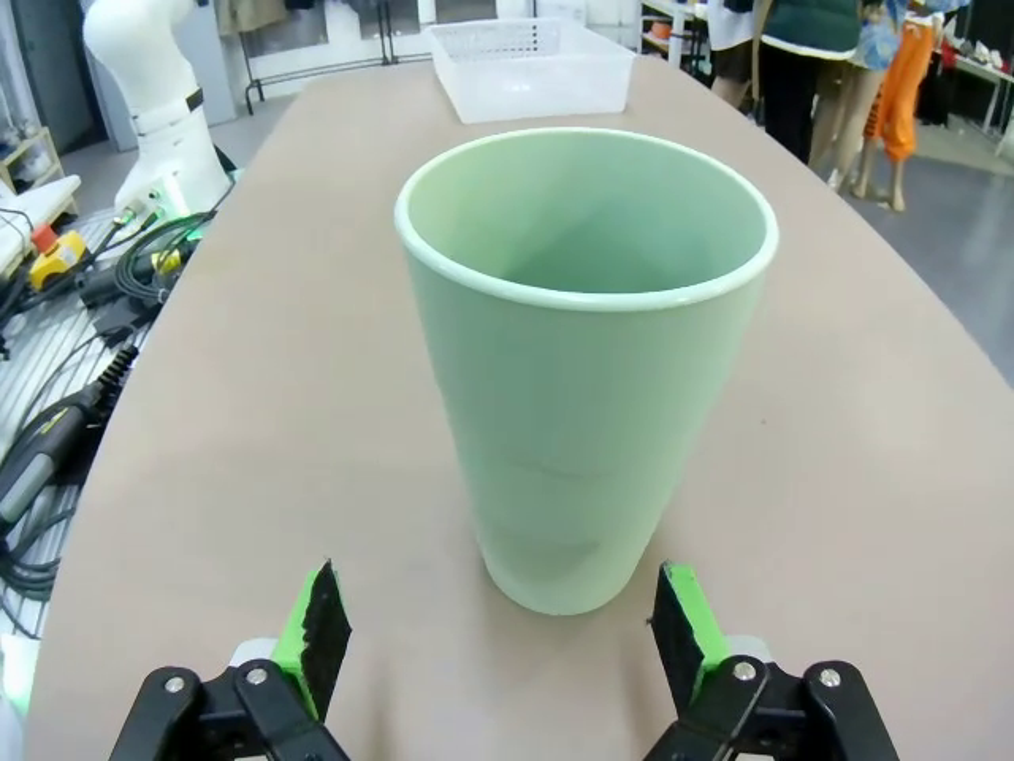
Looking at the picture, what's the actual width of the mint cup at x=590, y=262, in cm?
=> About 7.4 centimetres.
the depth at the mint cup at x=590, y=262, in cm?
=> About 17.3 centimetres.
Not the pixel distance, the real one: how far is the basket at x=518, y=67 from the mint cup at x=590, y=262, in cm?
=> About 46.0 centimetres.
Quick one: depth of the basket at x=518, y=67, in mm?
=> About 522 millimetres.
